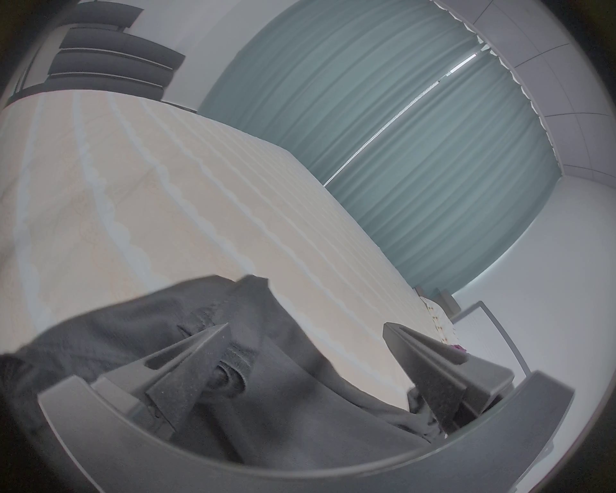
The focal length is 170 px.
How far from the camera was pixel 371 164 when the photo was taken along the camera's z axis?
118.7 cm

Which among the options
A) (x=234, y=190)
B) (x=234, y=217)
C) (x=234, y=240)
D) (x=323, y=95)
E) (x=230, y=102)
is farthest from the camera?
(x=230, y=102)

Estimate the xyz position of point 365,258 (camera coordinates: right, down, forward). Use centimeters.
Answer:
(20.2, 4.2, 56.2)

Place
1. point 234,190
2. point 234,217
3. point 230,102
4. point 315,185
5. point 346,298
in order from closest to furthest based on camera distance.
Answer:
point 234,217 < point 234,190 < point 346,298 < point 315,185 < point 230,102

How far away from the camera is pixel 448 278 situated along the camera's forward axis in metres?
1.348

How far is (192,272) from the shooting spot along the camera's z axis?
0.113m

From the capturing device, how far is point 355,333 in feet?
0.709

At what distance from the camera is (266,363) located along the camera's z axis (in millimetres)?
103

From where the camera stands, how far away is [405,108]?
0.945 m

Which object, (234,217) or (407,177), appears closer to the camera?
(234,217)

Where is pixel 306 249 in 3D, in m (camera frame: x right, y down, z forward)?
(-0.001, 0.006, 0.278)

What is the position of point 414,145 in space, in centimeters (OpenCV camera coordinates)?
(83.2, -78.9, 104.0)

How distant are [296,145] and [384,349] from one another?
146.0cm

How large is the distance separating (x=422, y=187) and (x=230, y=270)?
1.498 m

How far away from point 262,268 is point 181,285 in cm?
8.6

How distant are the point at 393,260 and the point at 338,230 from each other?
3.720 feet

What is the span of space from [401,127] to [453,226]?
0.944 metres

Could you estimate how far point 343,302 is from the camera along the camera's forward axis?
25.1 cm

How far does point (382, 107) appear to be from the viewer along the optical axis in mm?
989

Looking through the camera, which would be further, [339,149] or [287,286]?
[339,149]

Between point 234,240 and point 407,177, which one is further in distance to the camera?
point 407,177

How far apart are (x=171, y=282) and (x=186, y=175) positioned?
0.151m

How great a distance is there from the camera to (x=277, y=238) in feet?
0.770
